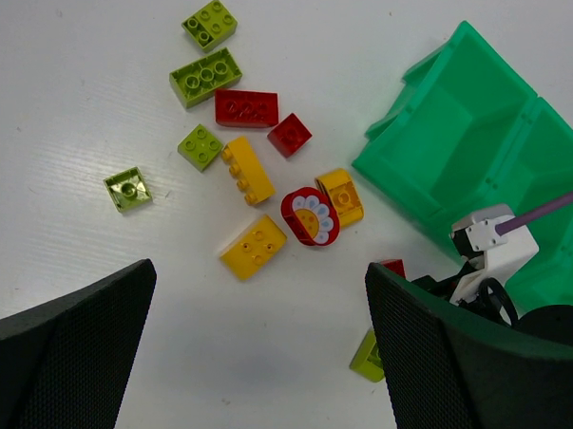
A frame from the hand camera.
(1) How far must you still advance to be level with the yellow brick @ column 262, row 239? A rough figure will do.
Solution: 5 in
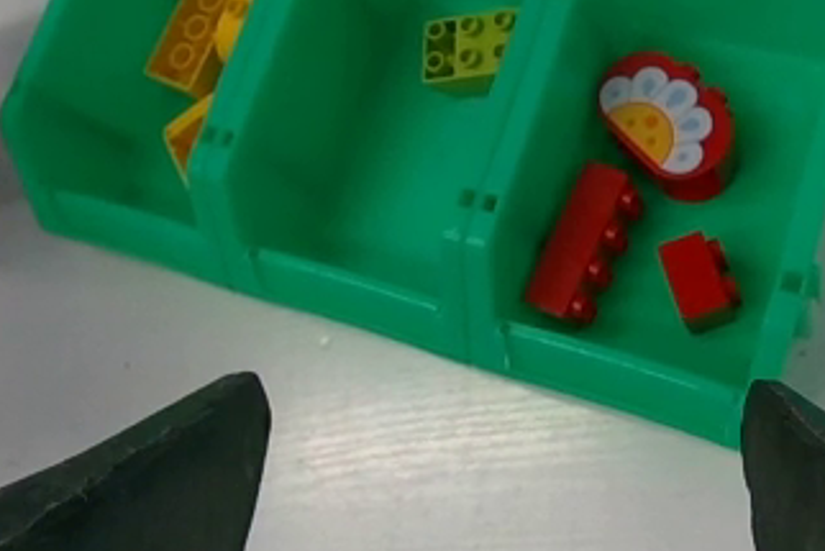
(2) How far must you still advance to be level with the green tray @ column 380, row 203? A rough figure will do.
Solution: 10 in
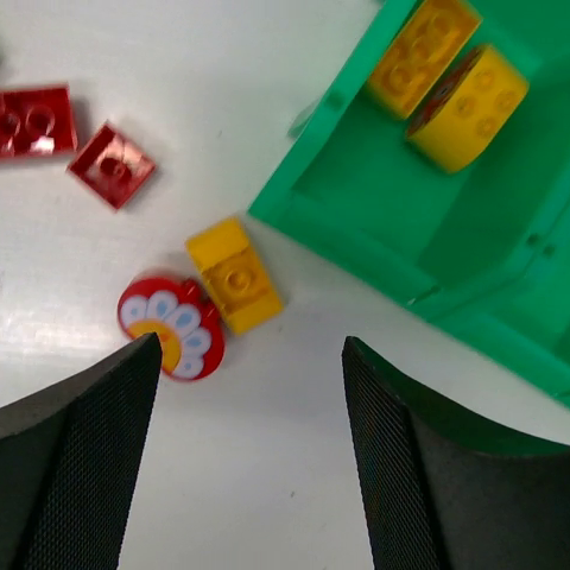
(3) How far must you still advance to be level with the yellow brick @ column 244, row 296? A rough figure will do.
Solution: 3 in
